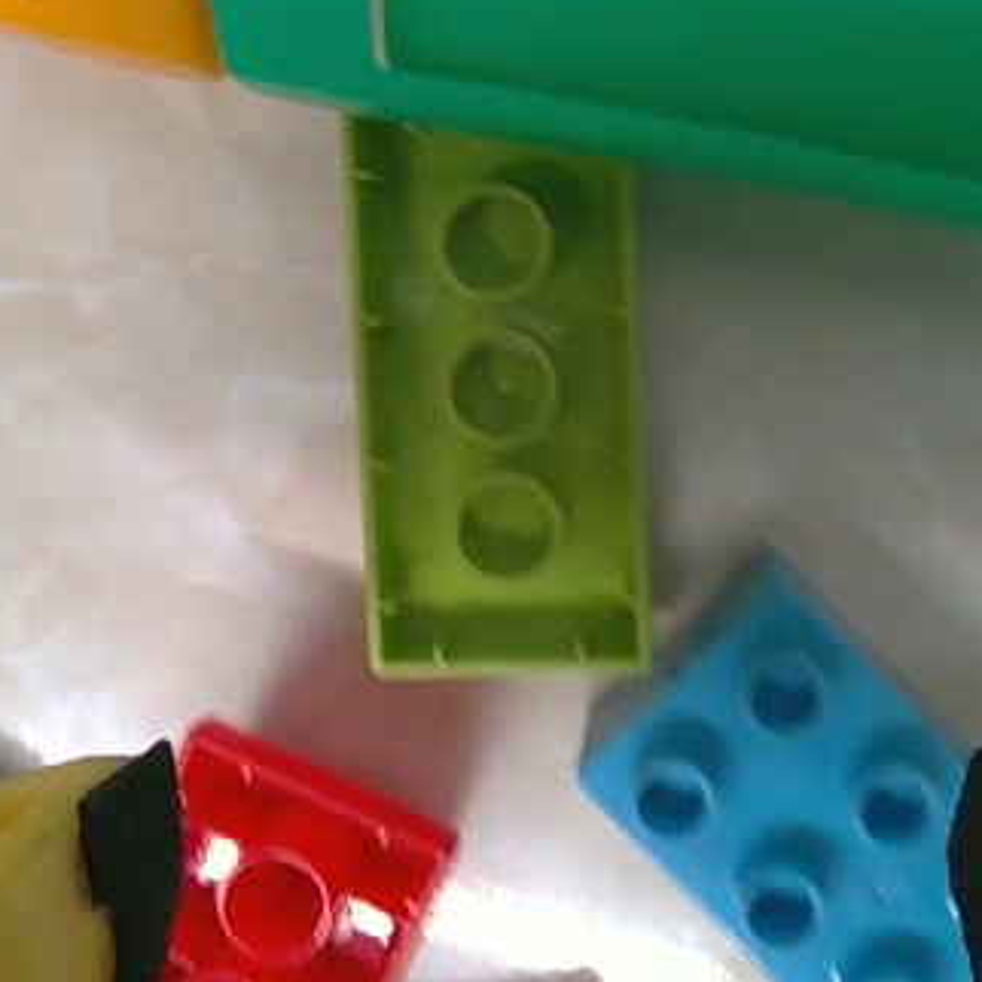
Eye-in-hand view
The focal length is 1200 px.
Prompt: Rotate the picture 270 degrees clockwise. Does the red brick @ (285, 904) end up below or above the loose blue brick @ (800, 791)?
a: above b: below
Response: b

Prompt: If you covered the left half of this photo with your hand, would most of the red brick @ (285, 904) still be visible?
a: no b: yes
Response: a

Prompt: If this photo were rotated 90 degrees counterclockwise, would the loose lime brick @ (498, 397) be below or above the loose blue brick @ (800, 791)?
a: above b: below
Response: b

